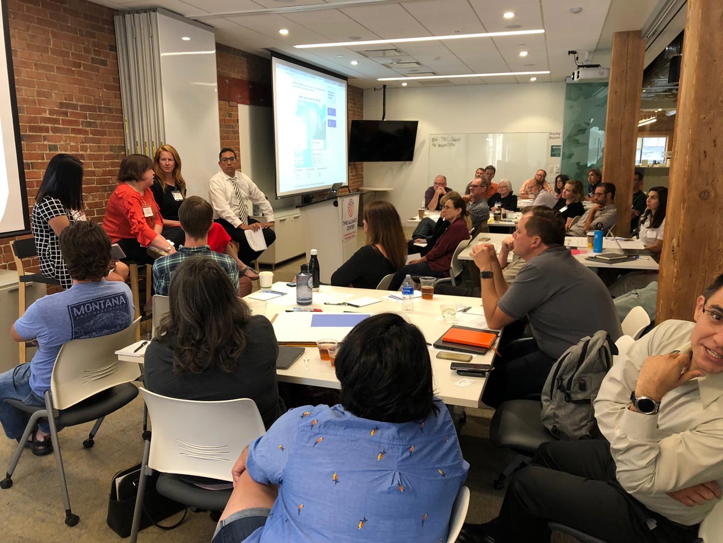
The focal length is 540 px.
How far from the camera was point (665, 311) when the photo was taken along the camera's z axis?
2473mm

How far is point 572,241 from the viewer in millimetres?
5336

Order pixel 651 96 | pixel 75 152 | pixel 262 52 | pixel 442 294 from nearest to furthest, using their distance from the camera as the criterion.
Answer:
pixel 442 294, pixel 75 152, pixel 262 52, pixel 651 96

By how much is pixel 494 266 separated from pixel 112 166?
399 centimetres

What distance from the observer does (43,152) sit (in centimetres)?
450

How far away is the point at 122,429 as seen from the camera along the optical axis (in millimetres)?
3113

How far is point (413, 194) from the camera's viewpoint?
11977mm

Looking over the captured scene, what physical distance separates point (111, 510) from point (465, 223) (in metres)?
3.53

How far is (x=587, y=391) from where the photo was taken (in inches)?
78.2

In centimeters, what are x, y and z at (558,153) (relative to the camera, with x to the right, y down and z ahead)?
(396, -237, 1096)

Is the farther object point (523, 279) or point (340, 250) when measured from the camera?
point (340, 250)

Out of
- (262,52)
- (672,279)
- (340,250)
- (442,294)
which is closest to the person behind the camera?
(672,279)

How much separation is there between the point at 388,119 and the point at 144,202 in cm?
799

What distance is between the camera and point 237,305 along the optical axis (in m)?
1.89

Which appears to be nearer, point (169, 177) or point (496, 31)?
point (169, 177)

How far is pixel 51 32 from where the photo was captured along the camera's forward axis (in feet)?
14.8

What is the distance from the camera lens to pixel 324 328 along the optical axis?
2588mm

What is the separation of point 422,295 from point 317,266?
698mm

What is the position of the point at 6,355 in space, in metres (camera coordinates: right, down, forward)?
(-2.40, 0.57, 3.69)

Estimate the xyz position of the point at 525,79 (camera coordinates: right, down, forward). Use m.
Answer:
(3.13, -3.66, 10.44)

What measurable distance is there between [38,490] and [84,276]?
1.04 metres

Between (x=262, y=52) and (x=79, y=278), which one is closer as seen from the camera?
(x=79, y=278)

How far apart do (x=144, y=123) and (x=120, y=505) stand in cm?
404
